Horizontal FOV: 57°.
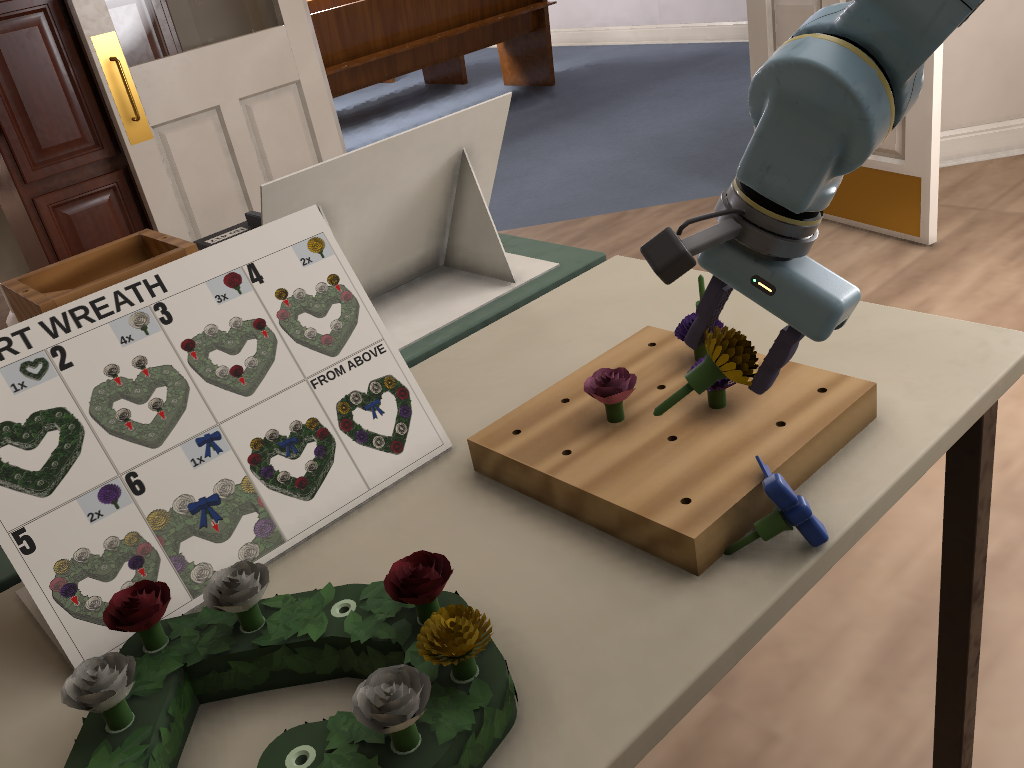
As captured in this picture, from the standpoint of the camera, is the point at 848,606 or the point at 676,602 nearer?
the point at 676,602

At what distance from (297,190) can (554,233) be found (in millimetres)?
2874

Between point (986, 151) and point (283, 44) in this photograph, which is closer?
point (283, 44)

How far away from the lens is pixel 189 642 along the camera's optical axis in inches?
29.45

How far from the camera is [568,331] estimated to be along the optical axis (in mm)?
1236

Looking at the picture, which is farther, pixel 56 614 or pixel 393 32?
pixel 393 32

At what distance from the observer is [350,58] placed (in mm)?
5652

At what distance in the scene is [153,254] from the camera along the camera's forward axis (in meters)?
1.497

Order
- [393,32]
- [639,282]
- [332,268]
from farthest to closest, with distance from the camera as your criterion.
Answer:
1. [393,32]
2. [639,282]
3. [332,268]

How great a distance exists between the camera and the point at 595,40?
26.229 feet

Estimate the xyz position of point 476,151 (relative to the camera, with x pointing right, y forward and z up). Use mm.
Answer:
(-53, 1391, 346)

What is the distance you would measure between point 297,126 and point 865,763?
3.035 m

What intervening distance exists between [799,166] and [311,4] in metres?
6.533

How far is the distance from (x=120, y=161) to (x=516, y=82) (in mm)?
4222

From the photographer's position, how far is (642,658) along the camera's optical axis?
70.8cm

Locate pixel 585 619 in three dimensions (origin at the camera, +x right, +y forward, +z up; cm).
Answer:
(5.9, 75.6, -19.1)

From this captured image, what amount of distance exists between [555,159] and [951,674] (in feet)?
13.527

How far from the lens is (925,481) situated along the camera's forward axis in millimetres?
2093

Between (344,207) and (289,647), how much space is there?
69.7cm

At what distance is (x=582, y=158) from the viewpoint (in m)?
4.943

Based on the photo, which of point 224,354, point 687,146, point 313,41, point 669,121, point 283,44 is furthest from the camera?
point 669,121

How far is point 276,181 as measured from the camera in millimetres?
1142

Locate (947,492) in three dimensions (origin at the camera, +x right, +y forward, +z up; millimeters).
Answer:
(517, 1111, -129)
